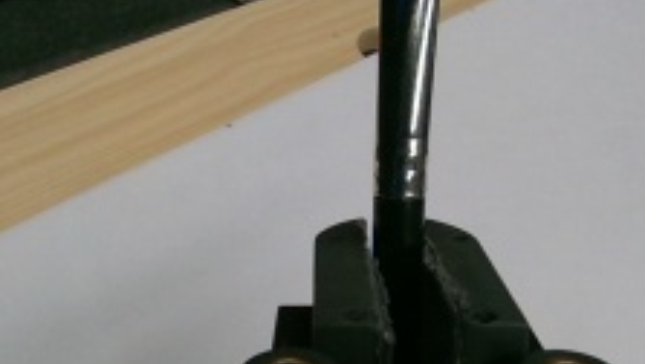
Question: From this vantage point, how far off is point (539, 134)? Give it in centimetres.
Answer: 33.9

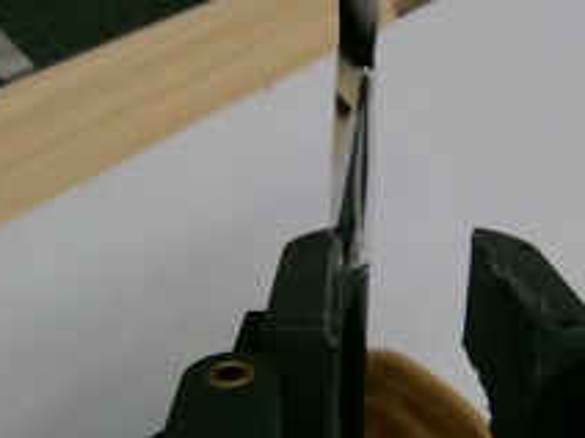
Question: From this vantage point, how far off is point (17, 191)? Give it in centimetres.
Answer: 28.8

